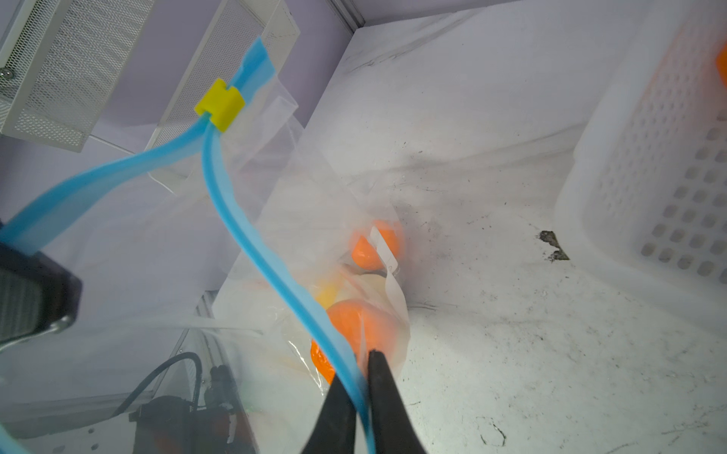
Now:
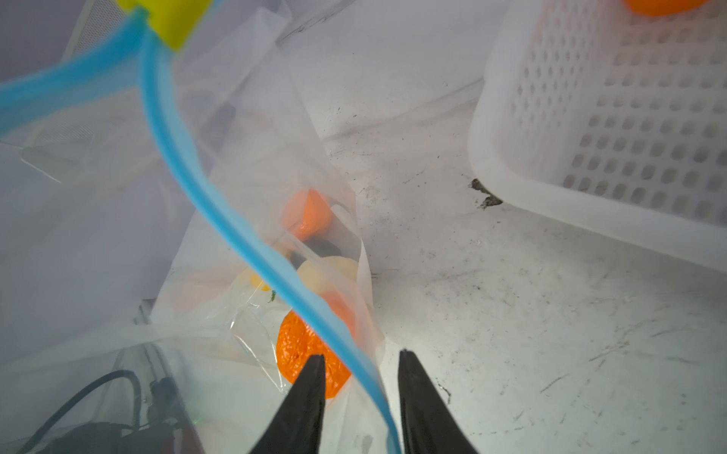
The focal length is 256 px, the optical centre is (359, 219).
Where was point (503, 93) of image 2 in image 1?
[592, 173]
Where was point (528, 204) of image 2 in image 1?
[616, 284]
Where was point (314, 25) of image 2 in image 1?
[384, 60]
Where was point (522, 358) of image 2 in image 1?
[586, 416]
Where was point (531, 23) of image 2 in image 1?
[625, 111]
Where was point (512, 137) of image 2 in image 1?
[597, 212]
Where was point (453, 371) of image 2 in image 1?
[510, 415]
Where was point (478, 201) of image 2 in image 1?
[546, 253]
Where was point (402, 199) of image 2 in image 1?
[465, 238]
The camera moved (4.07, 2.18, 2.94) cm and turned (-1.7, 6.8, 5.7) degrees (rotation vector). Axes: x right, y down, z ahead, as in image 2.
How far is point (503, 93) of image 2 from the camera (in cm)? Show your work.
Same point in image 1: (592, 173)
Lens distortion: small, but non-square pixels can throw off triangulation
Depth: about 14.4 cm
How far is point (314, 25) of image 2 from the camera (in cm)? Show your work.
Same point in image 1: (384, 60)
Lens distortion: small, but non-square pixels can throw off triangulation
Depth: about 44.9 cm
